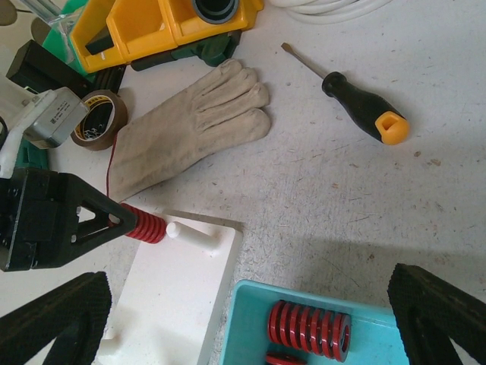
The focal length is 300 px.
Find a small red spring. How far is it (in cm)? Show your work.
Location: (149, 231)
Edge pixels: (135, 238), (145, 212)
Size in pixels = sqrt((145 - 135)^2 + (238 - 212)^2) = 28 px
Physical size ≈ 2.7 cm
Depth = focal length * physical size / size in pixels = 300 * 2.7 / 28 = 28.9 cm
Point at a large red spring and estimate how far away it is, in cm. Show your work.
Location: (313, 330)
Edge pixels: (269, 319), (349, 339)
Size in pixels = sqrt((349 - 269)^2 + (339 - 319)^2) = 82 px
Physical size ≈ 5.5 cm
Depth = focal length * physical size / size in pixels = 300 * 5.5 / 82 = 20.1 cm
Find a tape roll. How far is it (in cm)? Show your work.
Location: (99, 137)
Edge pixels: (91, 150), (111, 92)
Size in pixels = sqrt((111 - 91)^2 + (150 - 92)^2) = 61 px
Physical size ≈ 9.7 cm
Depth = focal length * physical size / size in pixels = 300 * 9.7 / 61 = 47.7 cm
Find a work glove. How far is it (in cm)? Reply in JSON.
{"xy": [215, 115], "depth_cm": 33.8}
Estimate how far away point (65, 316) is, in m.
0.075
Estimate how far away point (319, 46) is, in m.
0.330
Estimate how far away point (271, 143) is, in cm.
31.1
